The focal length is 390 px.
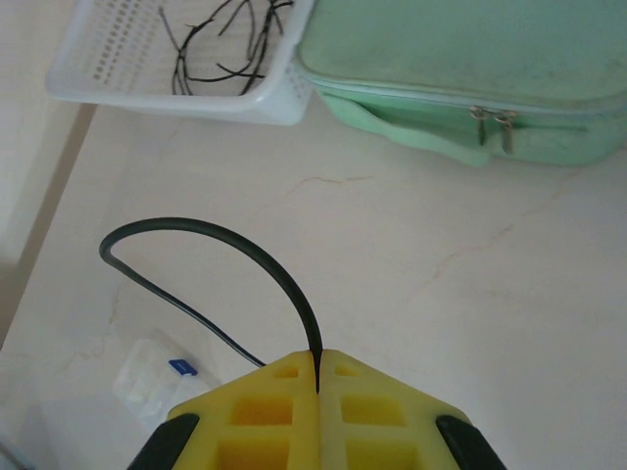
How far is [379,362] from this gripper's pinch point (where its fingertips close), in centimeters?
23.7

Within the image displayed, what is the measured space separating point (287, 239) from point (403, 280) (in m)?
0.12

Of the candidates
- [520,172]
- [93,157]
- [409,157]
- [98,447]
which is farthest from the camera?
[93,157]

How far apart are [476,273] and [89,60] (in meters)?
0.51

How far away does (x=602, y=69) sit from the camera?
0.691 ft

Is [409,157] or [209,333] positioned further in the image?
[209,333]

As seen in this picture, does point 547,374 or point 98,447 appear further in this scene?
point 98,447

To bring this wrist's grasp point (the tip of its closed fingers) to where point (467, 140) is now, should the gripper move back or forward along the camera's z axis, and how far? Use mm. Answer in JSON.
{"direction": "forward", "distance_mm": 175}

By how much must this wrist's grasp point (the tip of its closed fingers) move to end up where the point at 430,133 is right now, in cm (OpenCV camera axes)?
(8.5, -10.7, 18.4)

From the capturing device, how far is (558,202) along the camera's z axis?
284 millimetres

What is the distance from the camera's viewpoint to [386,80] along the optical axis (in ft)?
0.89

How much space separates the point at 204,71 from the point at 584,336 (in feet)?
1.57

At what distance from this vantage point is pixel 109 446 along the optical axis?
16.36 inches

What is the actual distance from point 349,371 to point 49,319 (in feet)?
1.87

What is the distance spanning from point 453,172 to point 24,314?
59.6cm

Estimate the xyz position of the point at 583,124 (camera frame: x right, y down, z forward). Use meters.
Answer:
(0.163, -0.066, 0.228)

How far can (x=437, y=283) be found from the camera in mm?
309

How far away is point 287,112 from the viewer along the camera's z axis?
0.37 meters

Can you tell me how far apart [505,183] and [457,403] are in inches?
6.82

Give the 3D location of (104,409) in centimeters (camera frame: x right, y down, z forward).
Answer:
(-23.5, 19.8, 43.2)

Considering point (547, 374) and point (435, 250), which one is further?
point (435, 250)

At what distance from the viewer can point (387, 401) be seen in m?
0.07

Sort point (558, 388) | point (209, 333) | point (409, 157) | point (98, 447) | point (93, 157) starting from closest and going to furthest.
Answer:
point (558, 388), point (409, 157), point (209, 333), point (98, 447), point (93, 157)

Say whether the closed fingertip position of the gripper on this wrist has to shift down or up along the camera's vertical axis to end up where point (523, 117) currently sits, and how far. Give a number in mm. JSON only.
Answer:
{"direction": "up", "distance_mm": 107}

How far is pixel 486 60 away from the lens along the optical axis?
245mm

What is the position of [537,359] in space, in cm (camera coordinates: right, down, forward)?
(15.8, 8.7, 26.7)

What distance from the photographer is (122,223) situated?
19.50 inches
